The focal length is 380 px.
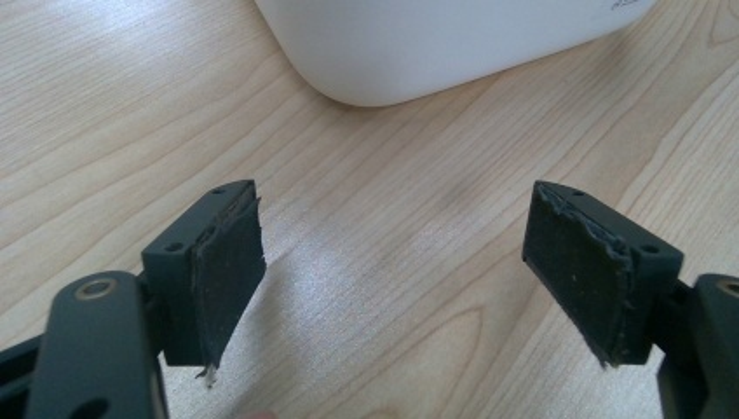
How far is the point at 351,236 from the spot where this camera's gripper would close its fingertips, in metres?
0.025

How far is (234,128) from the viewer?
142 mm

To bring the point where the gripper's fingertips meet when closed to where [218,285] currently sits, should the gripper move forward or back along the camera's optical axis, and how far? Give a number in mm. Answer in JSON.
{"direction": "back", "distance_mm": 30}

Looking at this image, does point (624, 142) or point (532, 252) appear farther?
point (624, 142)

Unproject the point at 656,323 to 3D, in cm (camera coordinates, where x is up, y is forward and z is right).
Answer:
(-2.1, 7.1, 5.4)

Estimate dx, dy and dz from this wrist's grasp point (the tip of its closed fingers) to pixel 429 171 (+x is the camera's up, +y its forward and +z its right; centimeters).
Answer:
(0.9, 3.1, 1.7)

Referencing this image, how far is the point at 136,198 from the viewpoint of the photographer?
0.127m

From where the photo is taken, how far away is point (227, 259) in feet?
0.271

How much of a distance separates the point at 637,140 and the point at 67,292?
0.187 m

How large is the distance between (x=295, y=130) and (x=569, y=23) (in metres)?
0.113

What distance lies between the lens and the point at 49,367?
51mm

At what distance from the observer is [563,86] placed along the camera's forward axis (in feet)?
0.532

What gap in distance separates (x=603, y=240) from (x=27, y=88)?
19.7 cm

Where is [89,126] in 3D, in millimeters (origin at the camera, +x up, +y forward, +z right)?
(31, 138, -103)

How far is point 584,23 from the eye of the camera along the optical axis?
0.148 m

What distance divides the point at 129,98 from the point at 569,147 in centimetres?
17.2

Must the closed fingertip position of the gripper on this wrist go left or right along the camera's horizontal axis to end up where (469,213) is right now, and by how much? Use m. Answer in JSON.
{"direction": "right", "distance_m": 0.030}

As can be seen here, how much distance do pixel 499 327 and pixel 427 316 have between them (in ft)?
0.073

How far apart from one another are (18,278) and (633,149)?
0.718ft

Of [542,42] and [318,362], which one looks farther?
[542,42]

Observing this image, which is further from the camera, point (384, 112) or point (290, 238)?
point (384, 112)

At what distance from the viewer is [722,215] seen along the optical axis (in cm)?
13.8

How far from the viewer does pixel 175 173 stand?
0.132m

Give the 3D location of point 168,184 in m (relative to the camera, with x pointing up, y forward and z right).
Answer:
(0.009, 0.130, -0.070)

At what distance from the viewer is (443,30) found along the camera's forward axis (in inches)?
4.74
